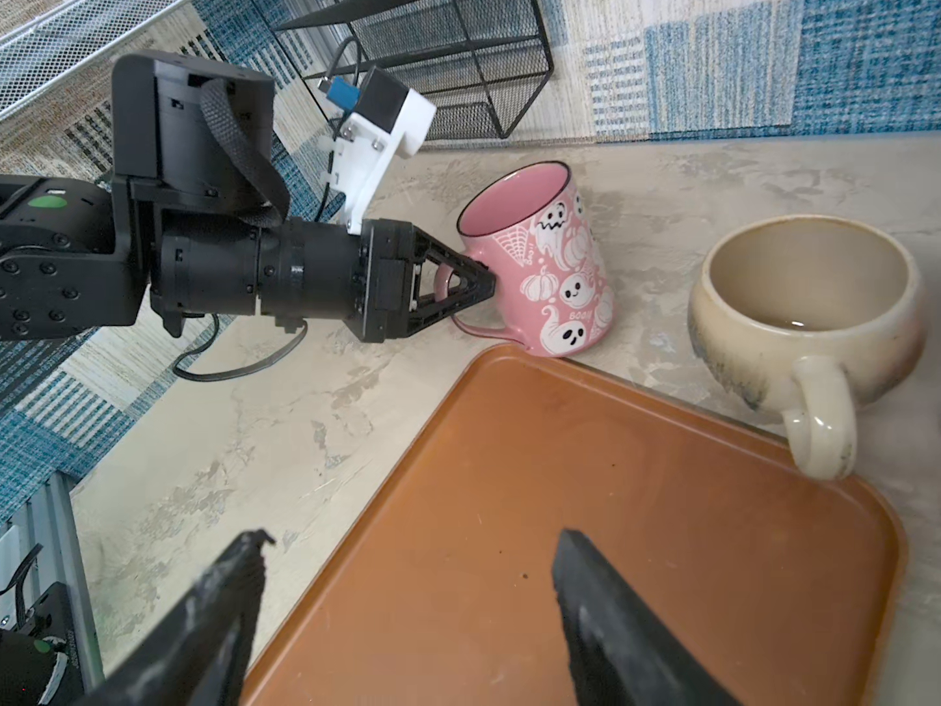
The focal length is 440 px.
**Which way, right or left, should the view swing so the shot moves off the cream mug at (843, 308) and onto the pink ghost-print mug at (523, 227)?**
left

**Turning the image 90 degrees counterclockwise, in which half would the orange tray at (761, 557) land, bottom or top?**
top

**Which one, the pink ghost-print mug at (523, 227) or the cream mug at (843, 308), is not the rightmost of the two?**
the pink ghost-print mug

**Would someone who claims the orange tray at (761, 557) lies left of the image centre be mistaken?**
yes

